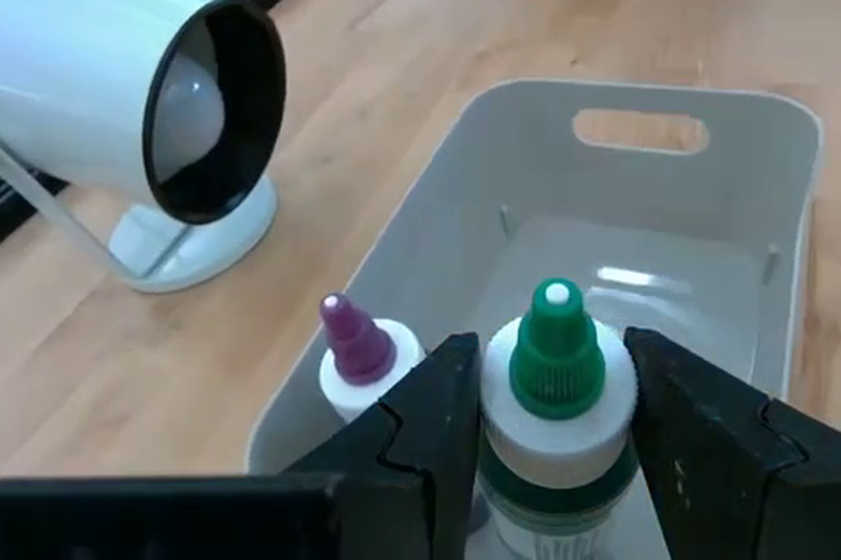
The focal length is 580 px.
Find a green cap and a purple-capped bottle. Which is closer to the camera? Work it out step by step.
Green cap: pixel (556, 352), depth ≈ 8.1 cm
Purple-capped bottle: pixel (352, 346), depth ≈ 13.2 cm
Depths: 8.1 < 13.2
Closer: green cap
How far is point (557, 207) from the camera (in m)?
0.298
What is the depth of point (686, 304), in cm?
25.6
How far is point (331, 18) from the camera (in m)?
0.536
